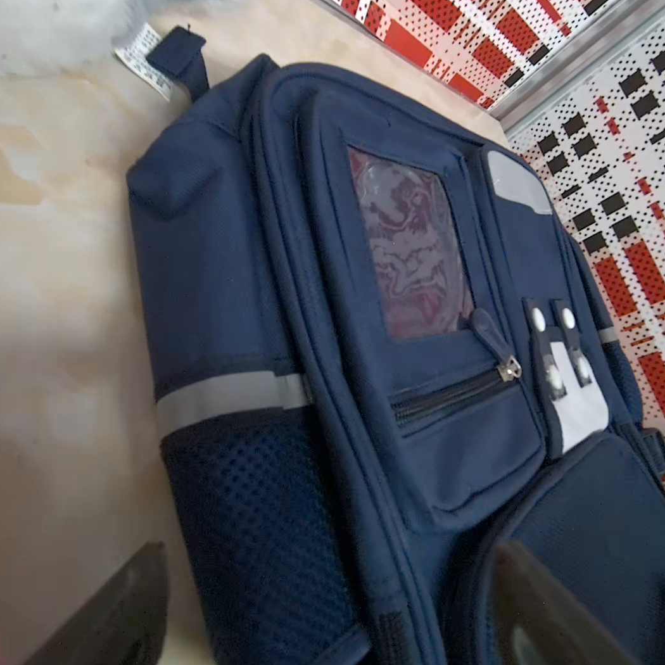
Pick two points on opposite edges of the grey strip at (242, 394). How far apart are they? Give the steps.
Actual span ≈ 4.5 cm
Opposite edges: (157, 413), (303, 381)
Apparent span = sqrt((303 - 157)^2 + (413 - 381)^2) = 149 px
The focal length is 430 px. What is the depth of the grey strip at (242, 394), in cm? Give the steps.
Distance = focal length * actual span / apparent span = 430 * 4.5 / 149 = 13.0 cm
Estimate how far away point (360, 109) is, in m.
0.195
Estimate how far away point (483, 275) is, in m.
0.229
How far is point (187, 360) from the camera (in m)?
0.129
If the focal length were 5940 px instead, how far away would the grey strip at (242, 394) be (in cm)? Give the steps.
Distance = focal length * actual span / apparent span = 5940 * 4.5 / 149 = 179.4 cm
